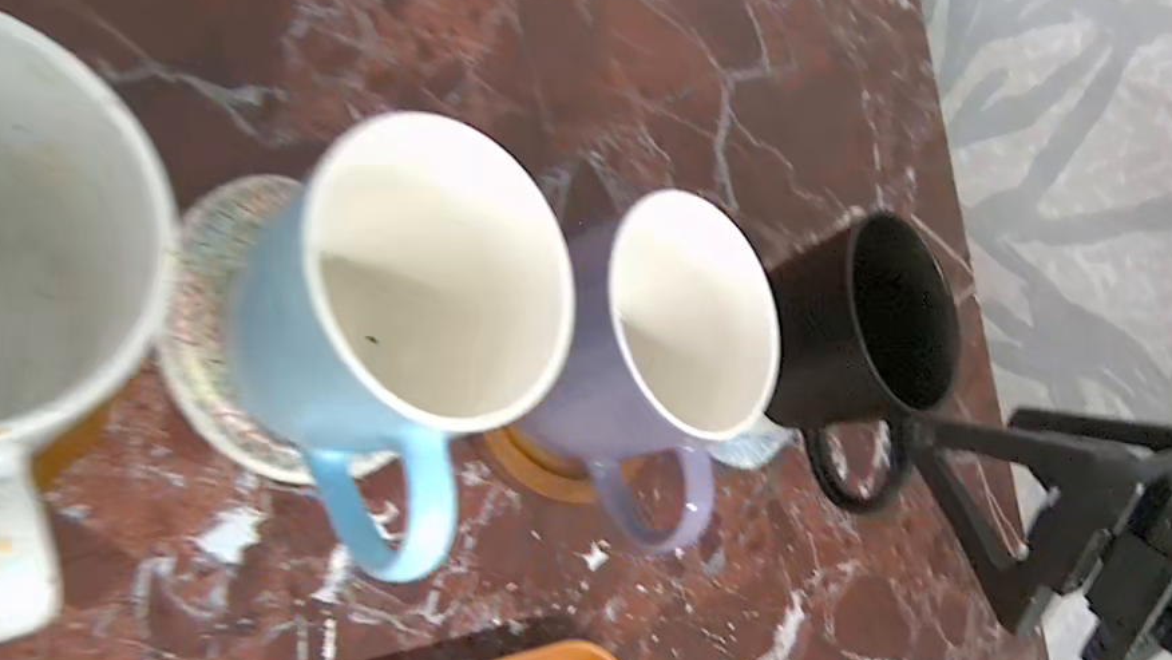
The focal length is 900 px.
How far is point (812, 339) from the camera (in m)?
0.39
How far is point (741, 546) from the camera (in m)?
0.46
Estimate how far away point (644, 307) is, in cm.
38.8
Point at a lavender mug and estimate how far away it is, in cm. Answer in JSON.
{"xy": [713, 359], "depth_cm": 36.9}
